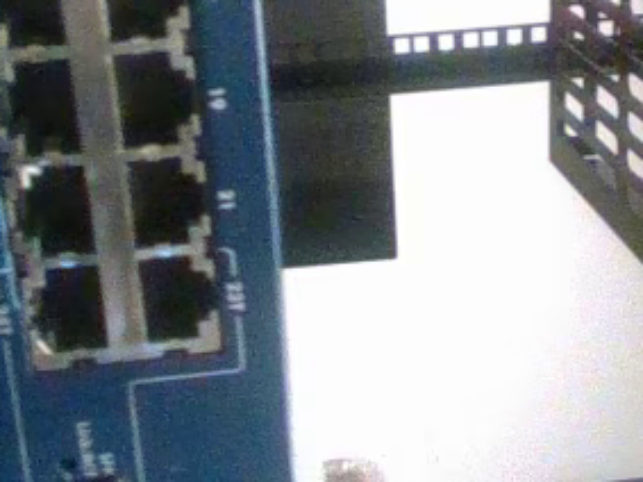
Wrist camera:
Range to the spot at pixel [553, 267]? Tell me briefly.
The spot at pixel [553, 267] has a depth from the camera of 150.7 inches.
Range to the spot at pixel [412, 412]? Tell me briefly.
The spot at pixel [412, 412] has a depth from the camera of 155.5 inches.
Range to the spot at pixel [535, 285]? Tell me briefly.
The spot at pixel [535, 285] has a depth from the camera of 151.2 inches.
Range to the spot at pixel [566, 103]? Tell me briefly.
The spot at pixel [566, 103] has a depth from the camera of 24.4 inches.
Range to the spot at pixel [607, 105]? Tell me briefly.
The spot at pixel [607, 105] has a depth from the camera of 22.7 inches.
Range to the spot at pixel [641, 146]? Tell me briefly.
The spot at pixel [641, 146] has a depth from the camera of 20.1 inches.
